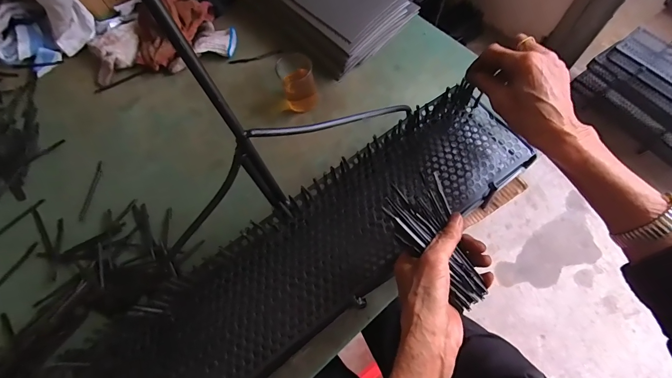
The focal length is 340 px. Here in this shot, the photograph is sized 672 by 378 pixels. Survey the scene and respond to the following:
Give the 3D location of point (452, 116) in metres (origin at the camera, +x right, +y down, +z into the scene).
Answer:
(0.162, -0.100, 0.469)

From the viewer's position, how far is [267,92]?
0.627 meters

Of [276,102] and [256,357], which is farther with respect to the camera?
[276,102]

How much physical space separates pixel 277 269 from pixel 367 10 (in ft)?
1.583

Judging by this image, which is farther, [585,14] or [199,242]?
[585,14]

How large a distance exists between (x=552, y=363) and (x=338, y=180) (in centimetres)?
92.9

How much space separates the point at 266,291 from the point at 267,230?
0.240 feet

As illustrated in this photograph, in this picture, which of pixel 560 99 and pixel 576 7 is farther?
pixel 576 7

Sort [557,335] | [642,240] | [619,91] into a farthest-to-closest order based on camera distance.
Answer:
[619,91], [557,335], [642,240]

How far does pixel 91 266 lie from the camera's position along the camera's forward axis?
19.43 inches

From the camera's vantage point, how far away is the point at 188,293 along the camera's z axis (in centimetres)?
40.6

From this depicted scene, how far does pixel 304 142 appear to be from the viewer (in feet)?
1.780

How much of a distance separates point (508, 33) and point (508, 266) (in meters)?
0.944

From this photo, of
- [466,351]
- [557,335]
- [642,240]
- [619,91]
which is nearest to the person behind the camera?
[642,240]

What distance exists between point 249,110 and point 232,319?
357 mm

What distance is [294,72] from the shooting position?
54.2cm

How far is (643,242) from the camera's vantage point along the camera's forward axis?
320 millimetres

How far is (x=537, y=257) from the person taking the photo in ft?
3.536

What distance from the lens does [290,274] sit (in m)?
0.402

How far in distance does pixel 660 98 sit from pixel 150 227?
1.397 metres

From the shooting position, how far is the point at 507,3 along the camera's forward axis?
51.90 inches

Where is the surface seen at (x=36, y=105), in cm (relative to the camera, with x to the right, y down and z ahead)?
(-55.4, -15.5, 62.8)

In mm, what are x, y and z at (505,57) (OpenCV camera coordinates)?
(175, -136, 351)
